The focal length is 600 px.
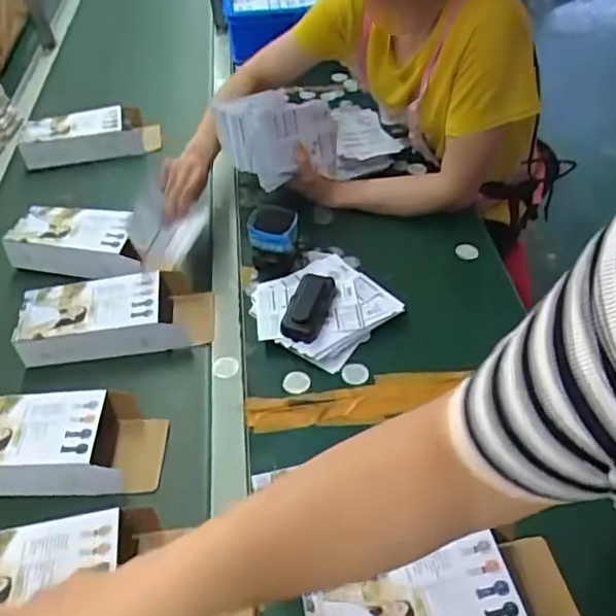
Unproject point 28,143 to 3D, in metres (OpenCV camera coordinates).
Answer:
(-0.536, -0.315, 1.158)

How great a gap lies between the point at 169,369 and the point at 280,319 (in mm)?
174

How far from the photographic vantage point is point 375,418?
0.750 meters

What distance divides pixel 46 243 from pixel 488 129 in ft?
2.295

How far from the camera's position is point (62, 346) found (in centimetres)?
81.6

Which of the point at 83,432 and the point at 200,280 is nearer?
the point at 83,432

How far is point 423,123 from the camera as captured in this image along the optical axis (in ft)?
3.077

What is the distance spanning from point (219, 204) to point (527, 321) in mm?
732

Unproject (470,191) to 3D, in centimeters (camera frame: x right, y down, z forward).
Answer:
(27.5, -19.8, 102.5)

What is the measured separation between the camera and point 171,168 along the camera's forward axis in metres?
0.966

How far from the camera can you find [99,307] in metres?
0.807

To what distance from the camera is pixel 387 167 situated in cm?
111.1

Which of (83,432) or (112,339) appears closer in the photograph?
(83,432)

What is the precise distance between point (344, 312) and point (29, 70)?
54.41 inches

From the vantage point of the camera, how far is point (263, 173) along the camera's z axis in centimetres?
99.7

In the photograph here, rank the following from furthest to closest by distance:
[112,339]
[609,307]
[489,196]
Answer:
[489,196] → [112,339] → [609,307]

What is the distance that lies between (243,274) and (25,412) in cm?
36.7

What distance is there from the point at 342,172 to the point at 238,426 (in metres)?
0.542

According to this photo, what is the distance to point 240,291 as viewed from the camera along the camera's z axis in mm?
895

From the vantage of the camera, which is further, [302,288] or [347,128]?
[347,128]

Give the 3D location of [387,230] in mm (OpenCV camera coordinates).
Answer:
(139, -136, 1054)

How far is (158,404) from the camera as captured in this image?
892 millimetres

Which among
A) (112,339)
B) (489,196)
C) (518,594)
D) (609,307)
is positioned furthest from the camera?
(489,196)
